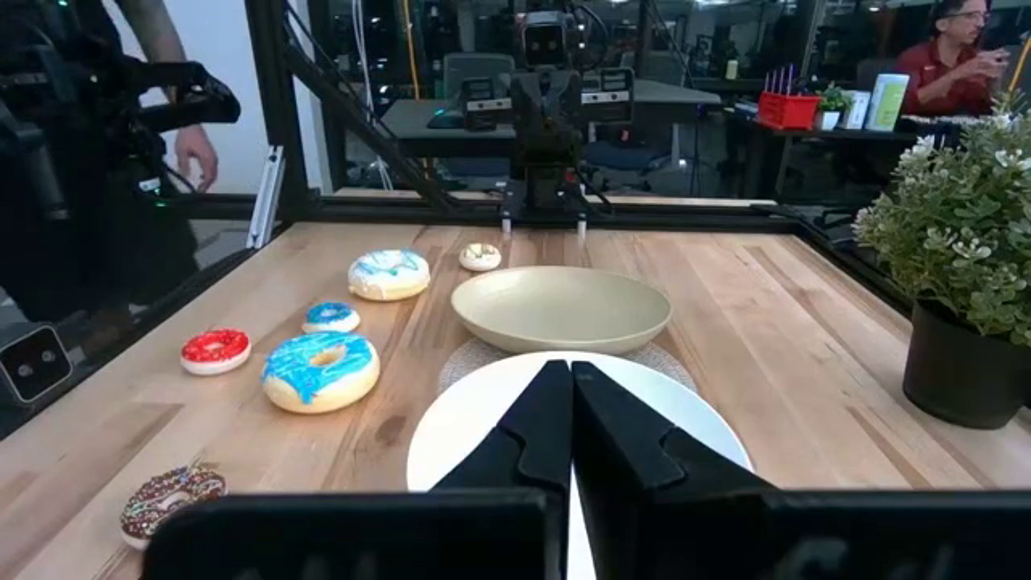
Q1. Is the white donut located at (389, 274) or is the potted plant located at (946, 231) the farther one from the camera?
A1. white donut

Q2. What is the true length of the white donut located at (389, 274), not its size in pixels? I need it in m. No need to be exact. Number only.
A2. 0.08

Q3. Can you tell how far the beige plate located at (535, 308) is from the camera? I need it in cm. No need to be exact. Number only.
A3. 51

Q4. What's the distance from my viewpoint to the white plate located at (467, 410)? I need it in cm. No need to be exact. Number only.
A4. 34

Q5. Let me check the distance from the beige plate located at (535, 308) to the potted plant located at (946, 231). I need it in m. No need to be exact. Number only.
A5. 0.32

